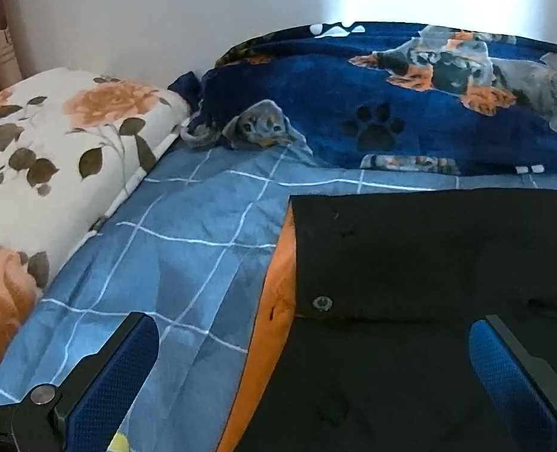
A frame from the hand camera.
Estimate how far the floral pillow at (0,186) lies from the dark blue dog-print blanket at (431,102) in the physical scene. 604 millimetres
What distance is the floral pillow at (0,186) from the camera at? 405 millimetres
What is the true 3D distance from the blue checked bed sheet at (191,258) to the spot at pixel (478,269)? 303 millimetres
